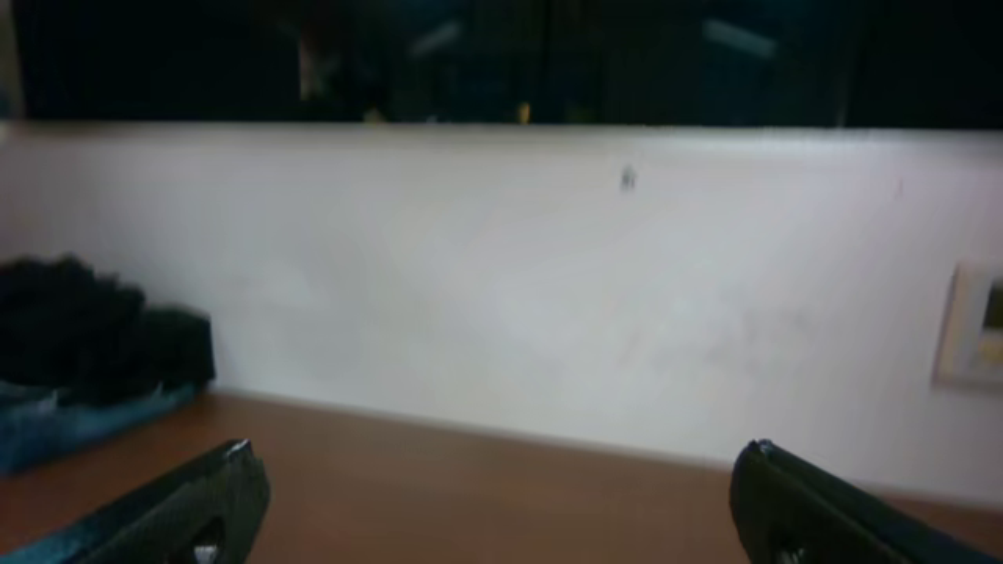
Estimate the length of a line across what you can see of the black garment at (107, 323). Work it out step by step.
Physical span ≈ 16.2 cm
Edges: (107, 276), (107, 403)
Span in pixels = 403 - 276 = 127 px
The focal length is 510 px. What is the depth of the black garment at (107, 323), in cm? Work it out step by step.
Distance from the camera = focal length * physical span / span in pixels = 510 * 16.2 / 127 = 65.1 cm
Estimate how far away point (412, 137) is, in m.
0.641
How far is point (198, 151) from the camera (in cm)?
71.4
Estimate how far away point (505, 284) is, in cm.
64.4
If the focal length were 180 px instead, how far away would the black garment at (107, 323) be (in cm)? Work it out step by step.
Distance from the camera = focal length * physical span / span in pixels = 180 * 16.2 / 127 = 23.0 cm
